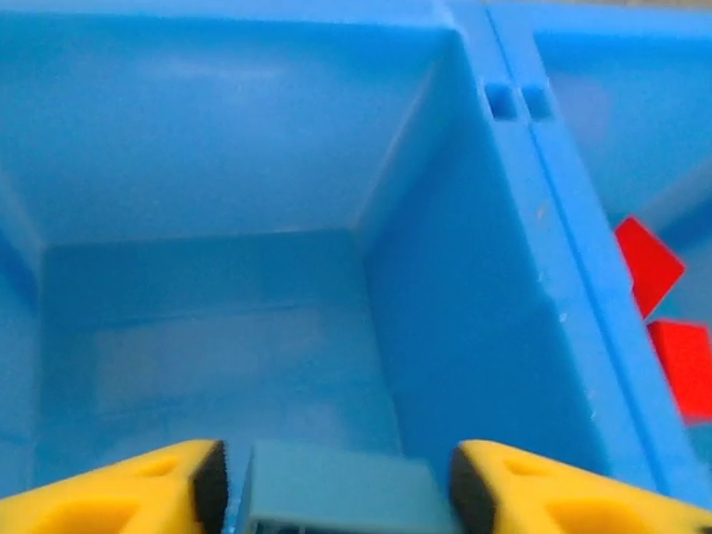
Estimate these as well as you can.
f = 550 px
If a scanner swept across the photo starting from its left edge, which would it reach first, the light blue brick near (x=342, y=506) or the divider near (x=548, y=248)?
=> the light blue brick
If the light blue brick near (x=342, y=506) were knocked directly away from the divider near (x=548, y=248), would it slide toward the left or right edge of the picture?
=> left
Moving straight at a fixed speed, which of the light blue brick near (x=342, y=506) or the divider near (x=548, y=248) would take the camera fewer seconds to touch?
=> the light blue brick
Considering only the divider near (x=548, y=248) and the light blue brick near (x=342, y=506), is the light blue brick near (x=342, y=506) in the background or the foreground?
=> the foreground
